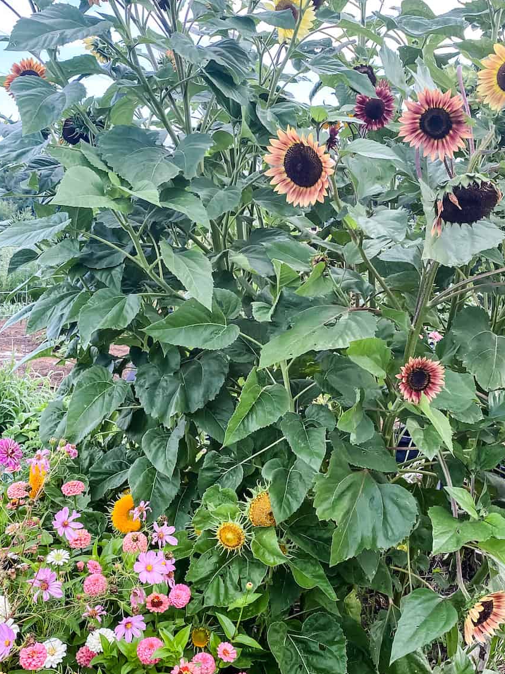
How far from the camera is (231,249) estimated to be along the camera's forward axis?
1.22 m

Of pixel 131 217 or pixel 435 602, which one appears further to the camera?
pixel 131 217

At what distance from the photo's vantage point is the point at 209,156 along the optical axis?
132cm

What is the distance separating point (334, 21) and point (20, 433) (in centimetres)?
217

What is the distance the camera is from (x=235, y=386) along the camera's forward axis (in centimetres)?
128

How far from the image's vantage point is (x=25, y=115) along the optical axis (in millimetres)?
989

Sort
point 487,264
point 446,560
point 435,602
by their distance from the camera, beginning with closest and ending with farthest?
point 435,602 < point 487,264 < point 446,560

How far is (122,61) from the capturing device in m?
1.13

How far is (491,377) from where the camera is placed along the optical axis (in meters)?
1.06

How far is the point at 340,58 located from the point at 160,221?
54cm

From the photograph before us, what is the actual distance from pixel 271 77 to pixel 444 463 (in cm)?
83

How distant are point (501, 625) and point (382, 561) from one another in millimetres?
333

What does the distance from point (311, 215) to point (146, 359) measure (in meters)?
0.47

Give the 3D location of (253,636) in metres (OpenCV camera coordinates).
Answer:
(0.00, 0.55, 1.13)

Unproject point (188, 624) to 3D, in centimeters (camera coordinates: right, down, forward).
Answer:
(-10, 46, 99)

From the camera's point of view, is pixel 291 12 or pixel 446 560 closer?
pixel 291 12

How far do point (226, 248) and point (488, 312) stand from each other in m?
0.59

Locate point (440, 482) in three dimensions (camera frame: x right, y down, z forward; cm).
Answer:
(39, 31, 132)

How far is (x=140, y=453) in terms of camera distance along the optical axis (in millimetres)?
1339

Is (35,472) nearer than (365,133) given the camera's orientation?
Yes

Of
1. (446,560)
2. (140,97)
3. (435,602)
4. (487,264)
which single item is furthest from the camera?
(446,560)

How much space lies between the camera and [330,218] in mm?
1299

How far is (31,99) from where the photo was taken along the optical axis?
1.01 metres
